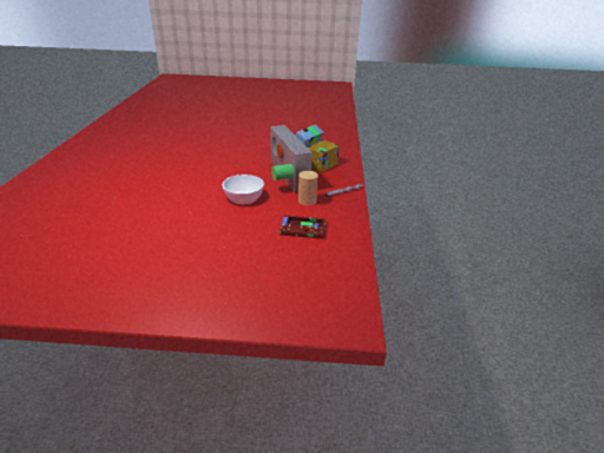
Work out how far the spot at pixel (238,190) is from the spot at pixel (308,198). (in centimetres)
approx. 15.4 cm
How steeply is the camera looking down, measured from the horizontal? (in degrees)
approx. 33°
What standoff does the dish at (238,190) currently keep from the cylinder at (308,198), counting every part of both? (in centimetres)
approx. 7.1 cm
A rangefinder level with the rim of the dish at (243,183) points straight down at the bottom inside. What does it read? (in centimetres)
approx. 3.0 cm
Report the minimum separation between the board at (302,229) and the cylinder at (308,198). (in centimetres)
approx. 5.8 cm
